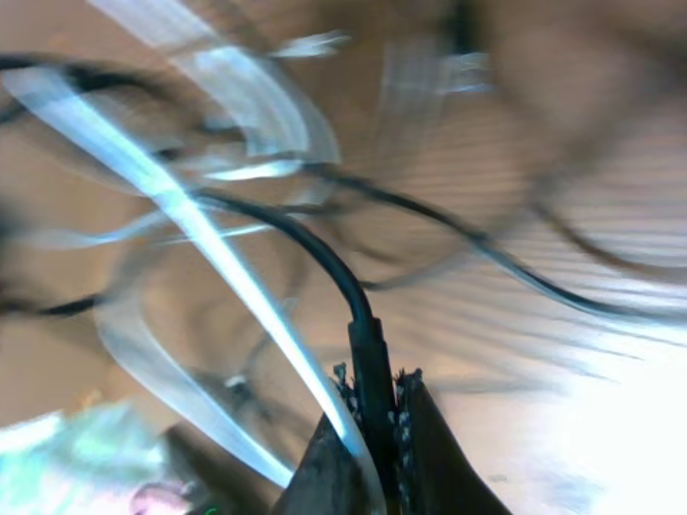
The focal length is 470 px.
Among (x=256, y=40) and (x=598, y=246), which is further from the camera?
(x=256, y=40)

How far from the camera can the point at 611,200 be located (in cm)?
15.3

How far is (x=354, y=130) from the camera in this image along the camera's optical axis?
24.9cm

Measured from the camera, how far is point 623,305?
0.155m

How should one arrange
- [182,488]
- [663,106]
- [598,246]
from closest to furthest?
[663,106] < [598,246] < [182,488]

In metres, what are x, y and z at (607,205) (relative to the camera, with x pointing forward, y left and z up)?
(0.154, -0.091, 0.018)

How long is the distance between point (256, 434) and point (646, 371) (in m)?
0.353

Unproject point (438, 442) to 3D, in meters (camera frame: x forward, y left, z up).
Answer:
(0.067, -0.014, -0.027)

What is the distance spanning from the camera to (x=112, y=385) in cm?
91.8

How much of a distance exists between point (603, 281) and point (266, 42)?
0.248 meters

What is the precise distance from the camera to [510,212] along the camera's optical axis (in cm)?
18.4

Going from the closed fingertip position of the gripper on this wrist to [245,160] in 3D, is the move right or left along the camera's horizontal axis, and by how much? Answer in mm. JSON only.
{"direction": "left", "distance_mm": 76}

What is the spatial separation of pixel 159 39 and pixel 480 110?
36.2 centimetres

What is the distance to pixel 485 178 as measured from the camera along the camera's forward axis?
190 mm

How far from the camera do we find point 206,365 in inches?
19.47

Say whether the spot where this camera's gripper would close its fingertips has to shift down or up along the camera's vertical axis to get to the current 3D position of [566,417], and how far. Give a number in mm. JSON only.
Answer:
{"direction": "down", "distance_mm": 29}

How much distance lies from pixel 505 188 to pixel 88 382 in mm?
948

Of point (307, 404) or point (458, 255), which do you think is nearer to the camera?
point (458, 255)

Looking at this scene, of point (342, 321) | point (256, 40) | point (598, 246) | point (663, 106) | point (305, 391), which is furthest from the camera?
point (305, 391)

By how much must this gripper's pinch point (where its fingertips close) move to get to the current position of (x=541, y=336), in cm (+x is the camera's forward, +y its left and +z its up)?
(8.7, -7.5, 0.3)

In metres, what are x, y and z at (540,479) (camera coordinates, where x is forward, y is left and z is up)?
(0.193, -0.084, -0.095)

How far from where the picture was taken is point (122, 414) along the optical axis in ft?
3.168

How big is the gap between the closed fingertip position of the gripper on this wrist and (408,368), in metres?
0.157

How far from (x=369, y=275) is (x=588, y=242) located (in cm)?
12.2

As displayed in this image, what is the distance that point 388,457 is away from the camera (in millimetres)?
69

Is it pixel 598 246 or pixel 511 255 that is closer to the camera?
pixel 598 246

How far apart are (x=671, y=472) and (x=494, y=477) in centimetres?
7.9
